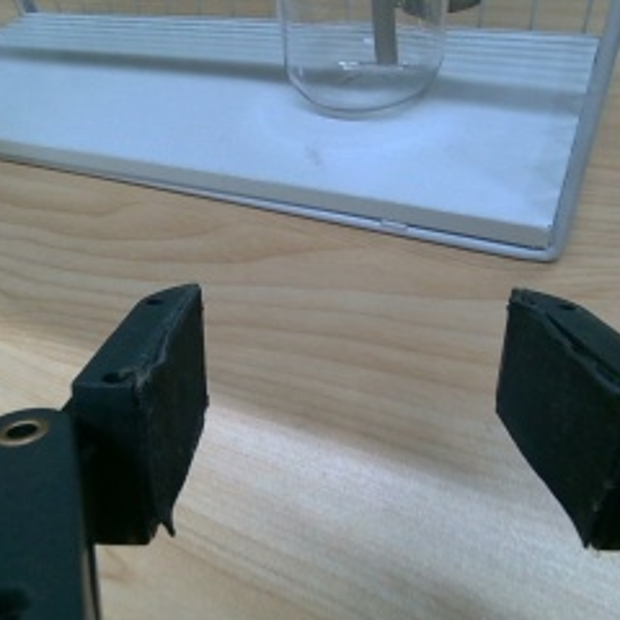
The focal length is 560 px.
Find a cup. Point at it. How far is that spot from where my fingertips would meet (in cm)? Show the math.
Where the fingertips would meet: at (350, 342), depth ~ 11.2 cm
Cup: at (362, 45), depth ~ 21.8 cm
Ahead = object depth - fingertip depth = 21.8 - 11.2 = 10.6 cm
Right of the fingertips ~ 1.3 cm
Down from the fingertips ~ -11.0 cm
Distance = sqrt(ahead**2 + right**2 + down**2) = sqrt(10.6**2 + 1.3**2 + (-11.0)**2) = 15.3 cm
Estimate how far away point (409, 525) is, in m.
0.143
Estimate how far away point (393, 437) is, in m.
0.160
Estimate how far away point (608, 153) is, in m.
0.233
